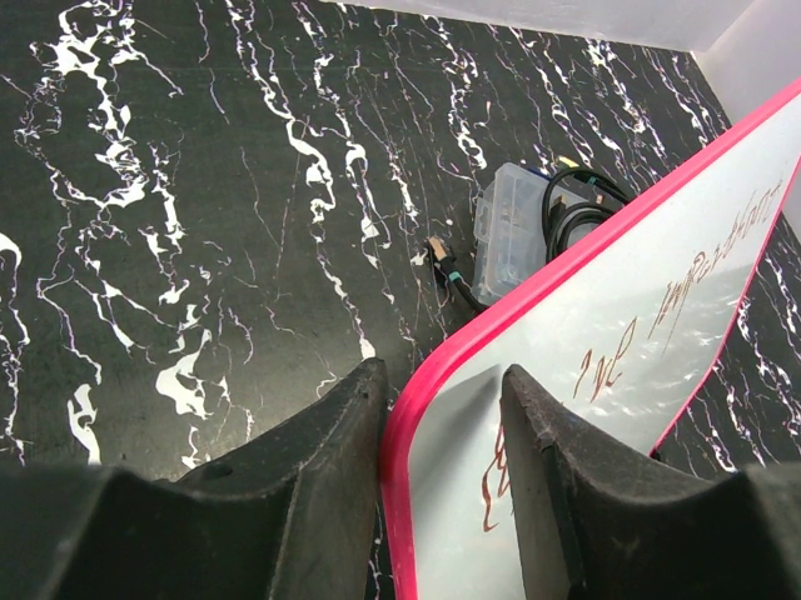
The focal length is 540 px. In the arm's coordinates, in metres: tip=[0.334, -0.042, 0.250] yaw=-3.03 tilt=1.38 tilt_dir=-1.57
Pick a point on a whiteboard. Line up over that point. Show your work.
Whiteboard: pixel (613, 324)
Going straight down, the gripper lands at: (441, 369)
Gap right in the image ≈ 0.084 m
Gap up in the image ≈ 0.038 m
Image right, in the arm's axes = (cos(yaw), sin(yaw)) = (cos(-3.03), sin(-3.03)) = (-0.994, -0.111)
Image up, in the arm's axes = (-sin(yaw), cos(yaw)) = (0.111, -0.994)
Move = gap right * image right + gap up * image up = 0.084 * (-0.994, -0.111) + 0.038 * (0.111, -0.994) = (-0.079, -0.047) m
New position = tip + move = (0.334, -0.042) + (-0.079, -0.047) = (0.255, -0.089) m
Distance to move = sqrt((-0.079)^2 + (-0.047)^2) = 0.092 m
Lined up before the move (within 0.02 m)? 0.092 >= 0.02, so no
